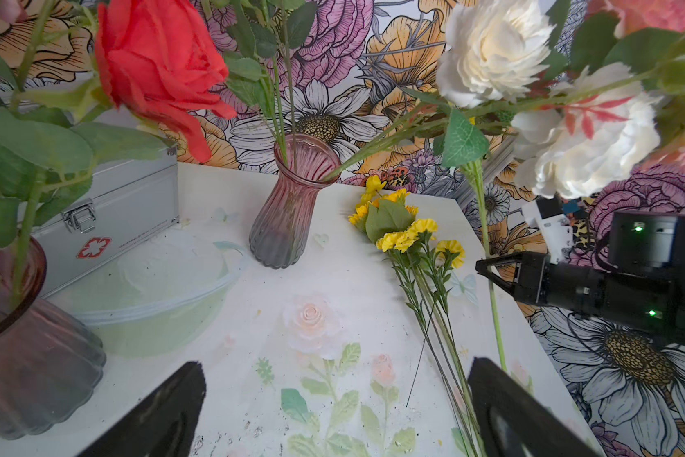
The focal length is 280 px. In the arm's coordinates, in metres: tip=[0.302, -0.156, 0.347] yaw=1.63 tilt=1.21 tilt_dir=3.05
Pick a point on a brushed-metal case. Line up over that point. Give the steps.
Brushed-metal case: at (116, 204)
Going straight down, the gripper lands at: (234, 448)
Error right in the picture ≈ -0.207 m
Error up in the picture ≈ 0.222 m
Picture right, in the arm's axes = (cos(yaw), sin(yaw)) = (cos(1.63), sin(1.63)) = (-0.059, 0.998)
Picture up, in the arm's axes = (-sin(yaw), cos(yaw)) = (-0.998, -0.059)
Move = error right * picture right + error up * picture up = -0.207 * (-0.059, 0.998) + 0.222 * (-0.998, -0.059) = (-0.209, -0.220) m
New position = tip + move = (0.302, -0.156) + (-0.209, -0.220) = (0.093, -0.376) m
Length of the move = sqrt((-0.209)^2 + (-0.220)^2) = 0.303 m
Lined up to begin with (within 0.02 m)? 0.303 >= 0.02, so no
